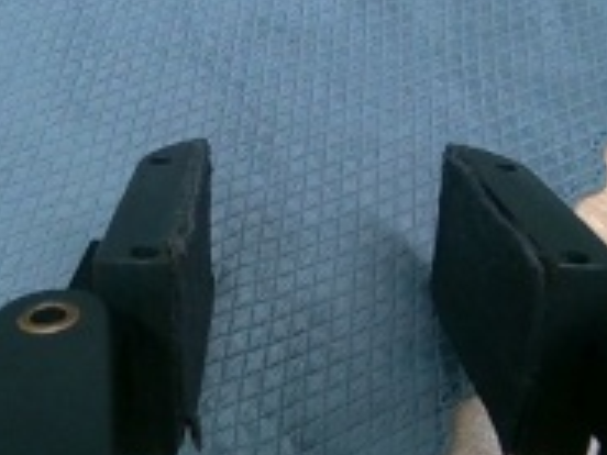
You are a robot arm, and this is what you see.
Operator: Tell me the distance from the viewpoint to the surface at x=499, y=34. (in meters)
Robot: Estimated at 0.137 m.
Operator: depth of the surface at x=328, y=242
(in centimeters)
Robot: That's 11.5 cm.
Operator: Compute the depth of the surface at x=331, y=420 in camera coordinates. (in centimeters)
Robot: The depth is 10.3 cm.
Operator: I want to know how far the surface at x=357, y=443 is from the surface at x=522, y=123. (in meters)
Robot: 0.063 m or so.
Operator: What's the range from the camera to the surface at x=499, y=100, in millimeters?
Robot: It's about 130 mm away.
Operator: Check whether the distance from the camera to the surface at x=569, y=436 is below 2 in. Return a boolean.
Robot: false
